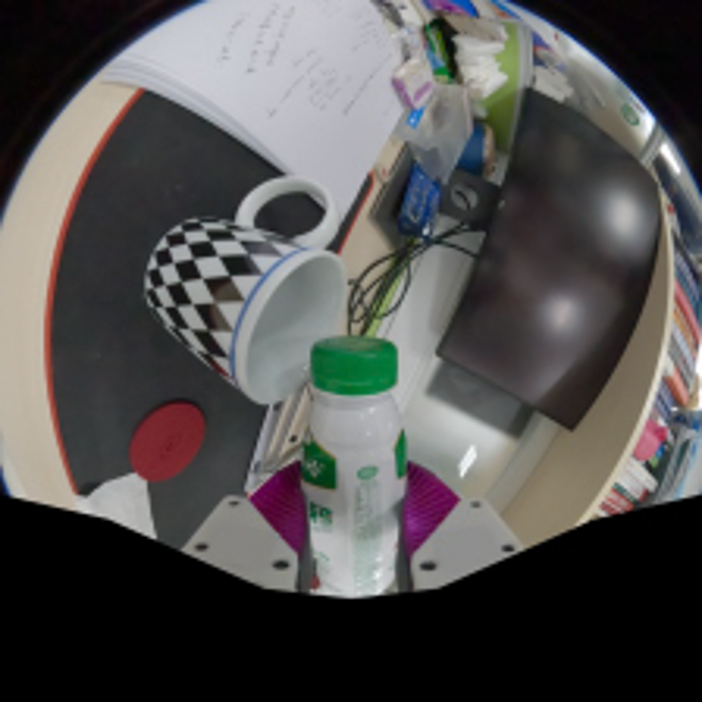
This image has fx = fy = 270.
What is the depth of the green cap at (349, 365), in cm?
9.8
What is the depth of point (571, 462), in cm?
32.5
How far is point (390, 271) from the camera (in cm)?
49.7
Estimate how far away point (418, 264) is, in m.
0.498
